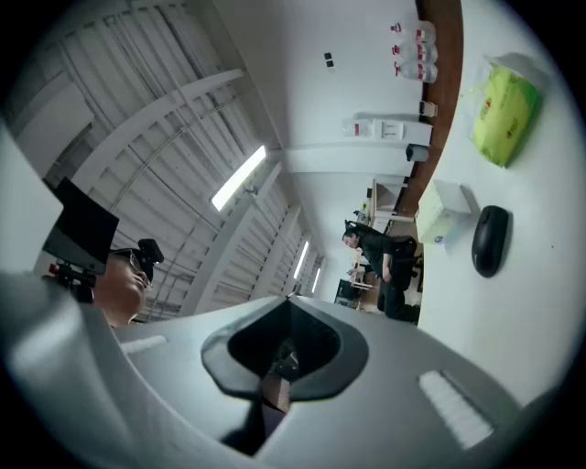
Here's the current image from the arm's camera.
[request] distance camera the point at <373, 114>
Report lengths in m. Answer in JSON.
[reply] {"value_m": 1.54}
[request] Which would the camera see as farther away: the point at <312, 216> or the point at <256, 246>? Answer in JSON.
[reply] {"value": "point at <312, 216>"}
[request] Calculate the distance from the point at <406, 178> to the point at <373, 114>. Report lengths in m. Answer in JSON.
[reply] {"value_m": 1.36}
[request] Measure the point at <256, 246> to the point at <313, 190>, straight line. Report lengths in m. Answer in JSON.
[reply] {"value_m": 1.99}
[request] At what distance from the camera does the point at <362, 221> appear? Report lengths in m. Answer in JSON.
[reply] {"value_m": 2.70}
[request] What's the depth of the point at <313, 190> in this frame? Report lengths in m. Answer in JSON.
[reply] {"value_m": 3.41}
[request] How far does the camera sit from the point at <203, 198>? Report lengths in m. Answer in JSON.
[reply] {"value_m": 1.83}
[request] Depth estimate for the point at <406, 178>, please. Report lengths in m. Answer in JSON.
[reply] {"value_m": 2.10}
